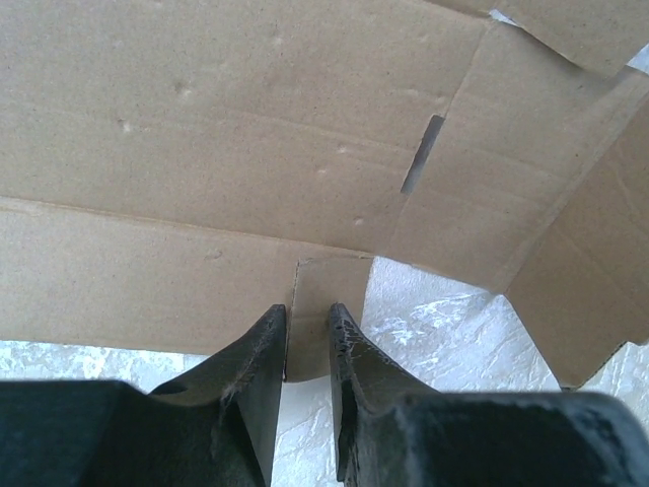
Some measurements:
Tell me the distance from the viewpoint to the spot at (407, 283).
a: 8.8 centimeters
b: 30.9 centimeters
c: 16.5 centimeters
c
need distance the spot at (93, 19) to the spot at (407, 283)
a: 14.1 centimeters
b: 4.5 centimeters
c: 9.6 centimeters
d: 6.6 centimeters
a
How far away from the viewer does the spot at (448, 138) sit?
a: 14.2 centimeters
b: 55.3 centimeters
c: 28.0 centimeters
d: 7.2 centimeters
a
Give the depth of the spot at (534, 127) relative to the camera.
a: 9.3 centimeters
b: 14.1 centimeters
b
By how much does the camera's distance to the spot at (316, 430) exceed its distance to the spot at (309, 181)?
2.4 centimeters
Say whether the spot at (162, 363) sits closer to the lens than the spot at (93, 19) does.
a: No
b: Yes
a
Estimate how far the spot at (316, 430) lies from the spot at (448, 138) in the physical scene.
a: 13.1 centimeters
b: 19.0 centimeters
a
